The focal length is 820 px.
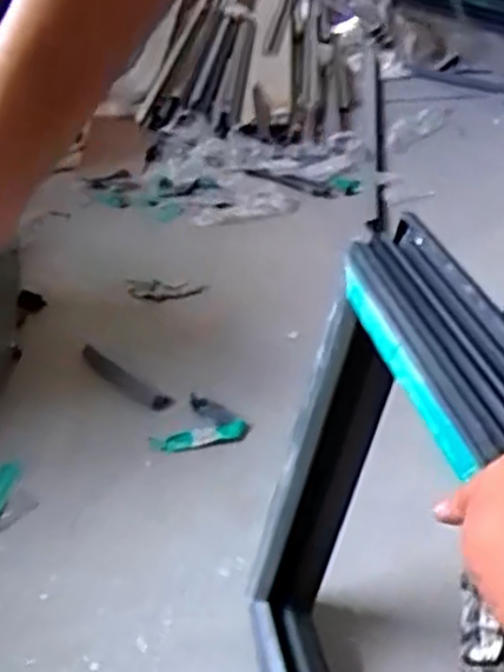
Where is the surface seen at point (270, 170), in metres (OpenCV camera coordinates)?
(0.043, -0.389, 1.901)

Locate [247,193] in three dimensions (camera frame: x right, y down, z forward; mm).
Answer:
(-10, -327, 1867)

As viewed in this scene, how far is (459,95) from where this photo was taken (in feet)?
7.33

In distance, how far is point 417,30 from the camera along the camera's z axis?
2.48 meters

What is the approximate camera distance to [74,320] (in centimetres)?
149.3

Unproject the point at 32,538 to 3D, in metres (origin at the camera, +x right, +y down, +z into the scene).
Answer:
(-0.286, 0.262, 1.097)

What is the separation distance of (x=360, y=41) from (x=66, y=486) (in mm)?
1981

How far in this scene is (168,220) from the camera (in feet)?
5.94

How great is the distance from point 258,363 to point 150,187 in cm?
72.8

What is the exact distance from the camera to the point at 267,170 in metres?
1.90

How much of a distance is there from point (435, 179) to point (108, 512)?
1120 mm

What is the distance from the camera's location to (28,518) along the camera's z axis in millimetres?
1125

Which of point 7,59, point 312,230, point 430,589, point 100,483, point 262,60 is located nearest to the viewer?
point 7,59

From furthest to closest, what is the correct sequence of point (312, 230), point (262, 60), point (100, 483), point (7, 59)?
point (262, 60) > point (312, 230) > point (100, 483) > point (7, 59)

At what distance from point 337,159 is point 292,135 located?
16.7cm

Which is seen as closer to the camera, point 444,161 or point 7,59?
point 7,59

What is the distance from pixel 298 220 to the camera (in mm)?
1748

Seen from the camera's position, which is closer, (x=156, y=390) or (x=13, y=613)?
(x=13, y=613)

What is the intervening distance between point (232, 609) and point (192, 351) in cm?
52.9

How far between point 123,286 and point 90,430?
1.307 feet

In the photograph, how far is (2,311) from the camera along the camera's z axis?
4.668 ft

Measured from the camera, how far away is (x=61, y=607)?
1.00 m

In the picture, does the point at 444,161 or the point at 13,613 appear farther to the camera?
the point at 444,161
